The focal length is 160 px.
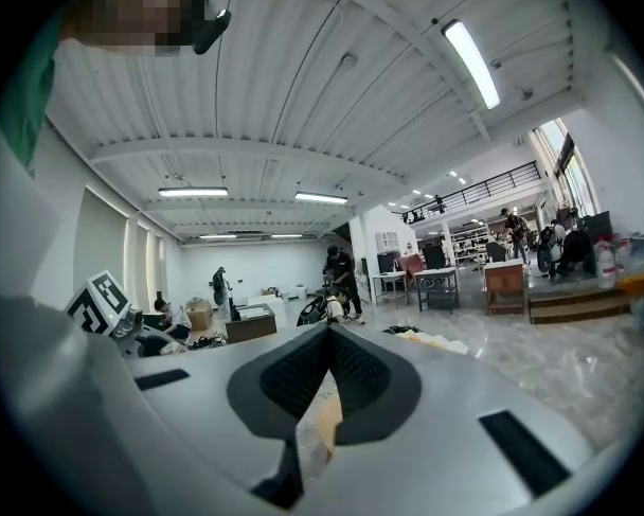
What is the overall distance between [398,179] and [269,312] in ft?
12.045

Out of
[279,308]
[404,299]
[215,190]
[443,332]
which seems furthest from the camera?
[404,299]

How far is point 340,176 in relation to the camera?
10.199 ft

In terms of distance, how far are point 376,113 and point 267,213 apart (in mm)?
3980

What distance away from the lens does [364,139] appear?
2045mm

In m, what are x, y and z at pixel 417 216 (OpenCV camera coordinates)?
(4.743, -1.988, 6.985)

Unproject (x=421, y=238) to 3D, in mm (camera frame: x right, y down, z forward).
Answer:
(5224, -940, 7548)

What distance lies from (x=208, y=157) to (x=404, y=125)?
3.055m

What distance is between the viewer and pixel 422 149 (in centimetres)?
225.5

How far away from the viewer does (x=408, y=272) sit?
3.806 metres

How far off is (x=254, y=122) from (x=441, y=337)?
11.225ft

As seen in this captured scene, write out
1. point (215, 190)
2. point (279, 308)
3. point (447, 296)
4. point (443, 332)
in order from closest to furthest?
point (443, 332) < point (215, 190) < point (447, 296) < point (279, 308)

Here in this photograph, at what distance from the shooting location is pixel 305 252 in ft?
21.652

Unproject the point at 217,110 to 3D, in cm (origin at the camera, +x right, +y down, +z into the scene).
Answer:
(-123.9, -166.1, 121.7)

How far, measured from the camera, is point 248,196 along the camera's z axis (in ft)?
11.457

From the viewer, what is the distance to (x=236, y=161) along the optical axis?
2.215 meters

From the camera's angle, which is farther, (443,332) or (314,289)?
(314,289)

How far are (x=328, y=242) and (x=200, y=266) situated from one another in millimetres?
5358

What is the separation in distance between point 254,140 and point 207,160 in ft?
3.027

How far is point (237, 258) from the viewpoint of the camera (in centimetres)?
598.0

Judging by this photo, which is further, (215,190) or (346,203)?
(346,203)

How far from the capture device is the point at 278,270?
6.328 m

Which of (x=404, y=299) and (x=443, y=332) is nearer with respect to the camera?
(x=443, y=332)
